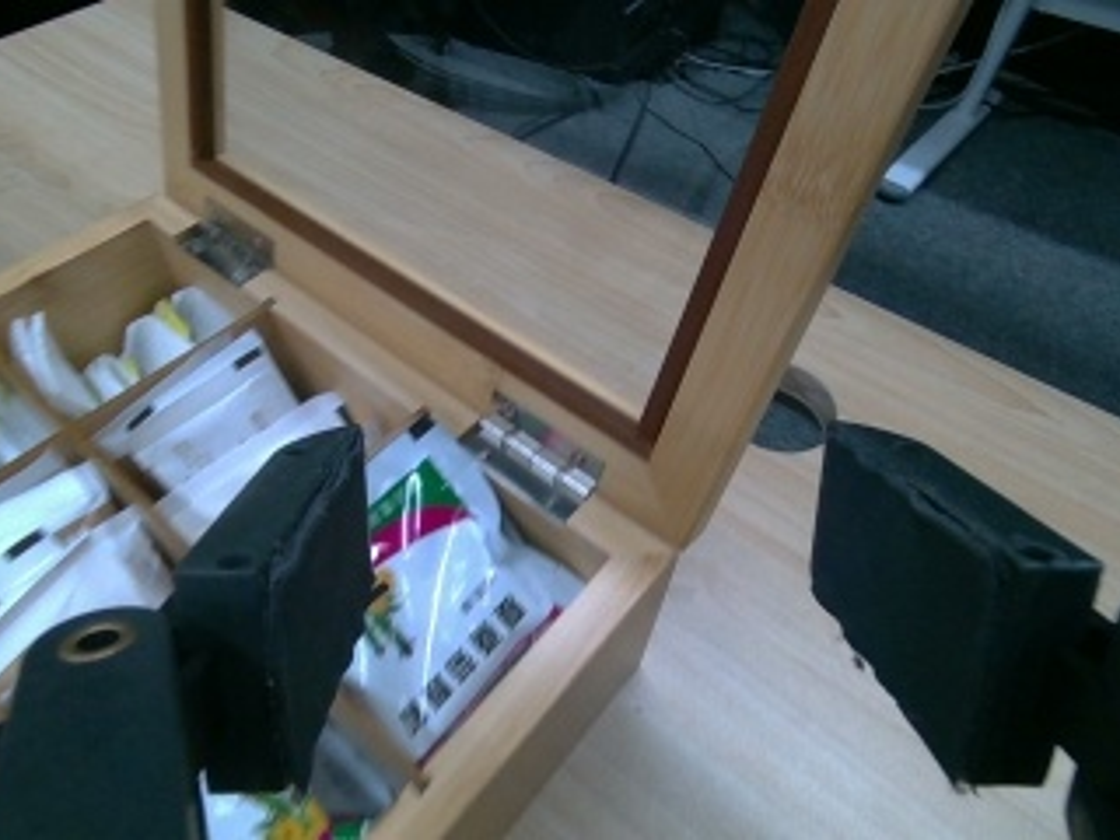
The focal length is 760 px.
**Is the pixel column number of the pale wooden compartment box at (386, 330) lower than that of the image's centre column? Format: JSON**
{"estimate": "yes"}

**Moving sideways, through which edge could the pale wooden compartment box at (386, 330) leave the frame after the shorter trip: left or right? Format: JSON**
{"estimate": "left"}

